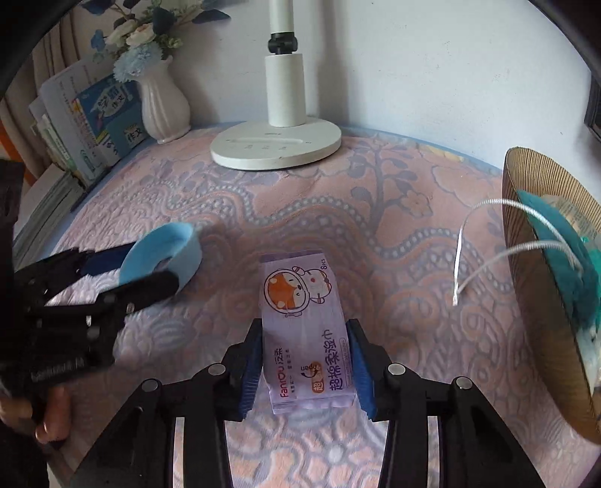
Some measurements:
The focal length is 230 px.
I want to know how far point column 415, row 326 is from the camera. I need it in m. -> 0.120
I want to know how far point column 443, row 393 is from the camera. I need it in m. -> 0.062
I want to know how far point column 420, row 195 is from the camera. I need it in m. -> 0.179
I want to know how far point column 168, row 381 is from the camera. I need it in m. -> 0.111
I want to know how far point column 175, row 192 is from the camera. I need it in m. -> 0.212
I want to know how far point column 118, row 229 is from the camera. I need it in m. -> 0.194
